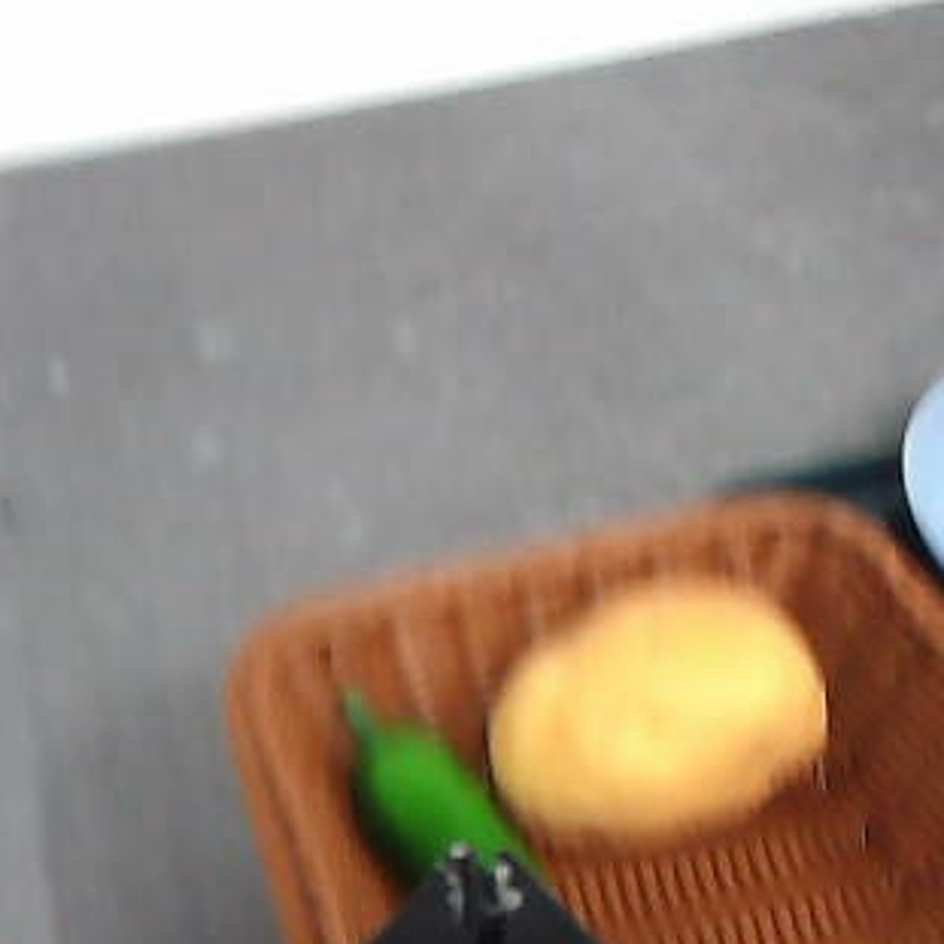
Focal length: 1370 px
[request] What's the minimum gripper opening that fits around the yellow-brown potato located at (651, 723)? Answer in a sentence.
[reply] The estimated width of the yellow-brown potato located at (651, 723) is 0.089 m.
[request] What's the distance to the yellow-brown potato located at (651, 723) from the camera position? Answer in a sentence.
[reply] The estimated depth of the yellow-brown potato located at (651, 723) from the camera is 0.346 m.
